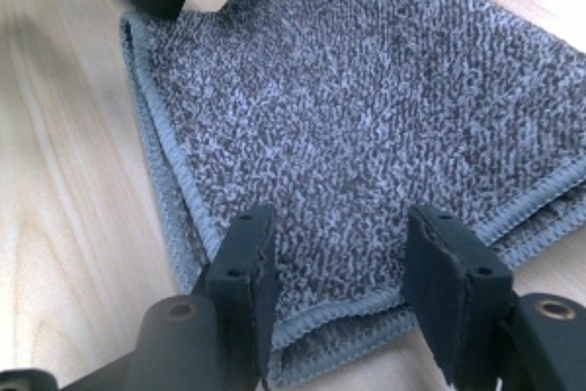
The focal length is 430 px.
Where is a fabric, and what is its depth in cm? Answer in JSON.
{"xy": [350, 100], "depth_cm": 13.5}
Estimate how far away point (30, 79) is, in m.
0.19
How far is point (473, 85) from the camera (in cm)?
11.9
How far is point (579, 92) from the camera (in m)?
0.10
